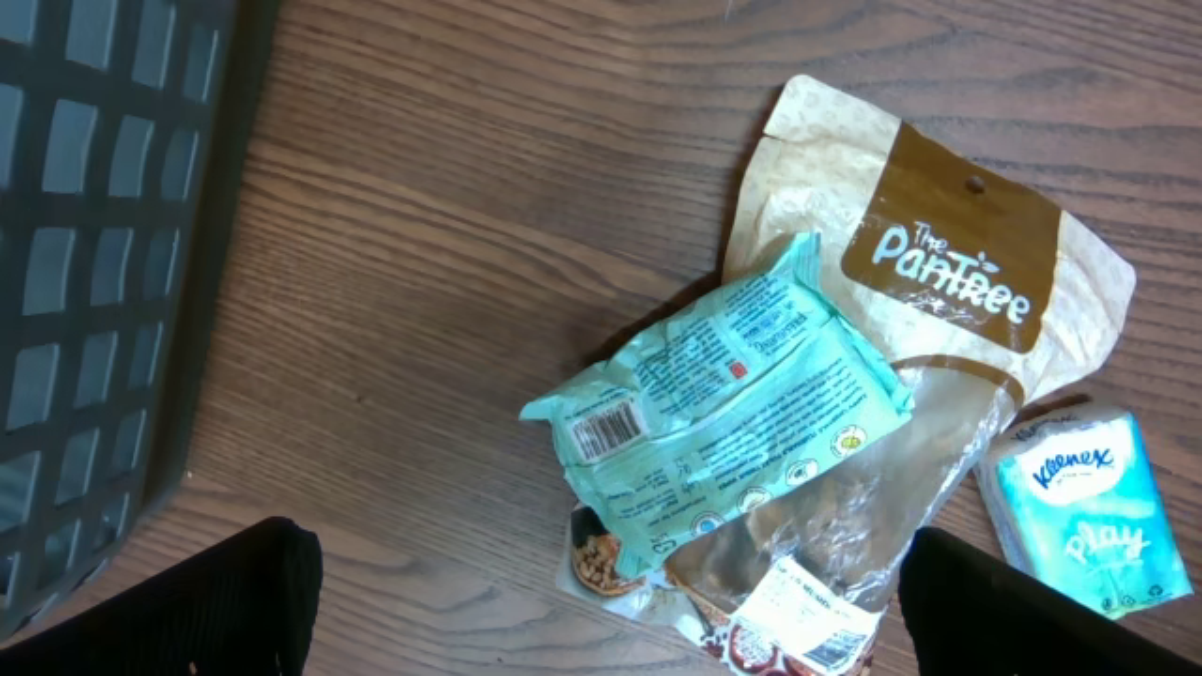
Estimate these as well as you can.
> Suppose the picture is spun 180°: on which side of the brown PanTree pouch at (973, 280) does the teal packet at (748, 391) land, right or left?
right
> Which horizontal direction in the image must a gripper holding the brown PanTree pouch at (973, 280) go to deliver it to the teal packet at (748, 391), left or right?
left
